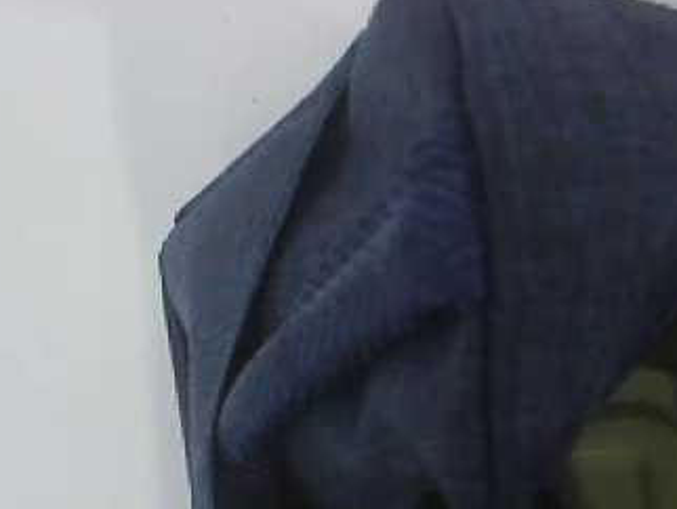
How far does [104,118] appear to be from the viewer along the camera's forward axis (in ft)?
1.08

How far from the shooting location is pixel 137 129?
33.1cm

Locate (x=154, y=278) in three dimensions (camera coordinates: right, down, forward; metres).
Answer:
(-0.055, 0.007, 0.321)

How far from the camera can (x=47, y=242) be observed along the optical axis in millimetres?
323

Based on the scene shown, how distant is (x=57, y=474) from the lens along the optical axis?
310mm

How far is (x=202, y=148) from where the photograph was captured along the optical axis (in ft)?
1.08

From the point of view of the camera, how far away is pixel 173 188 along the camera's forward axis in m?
0.33

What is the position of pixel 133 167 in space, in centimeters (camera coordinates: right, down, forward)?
(-6.2, -2.6, 32.8)

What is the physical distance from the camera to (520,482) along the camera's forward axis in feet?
0.34

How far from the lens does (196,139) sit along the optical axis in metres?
0.33

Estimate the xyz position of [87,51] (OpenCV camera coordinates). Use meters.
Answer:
(-0.076, -0.062, 0.334)

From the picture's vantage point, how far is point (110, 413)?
12.36 inches
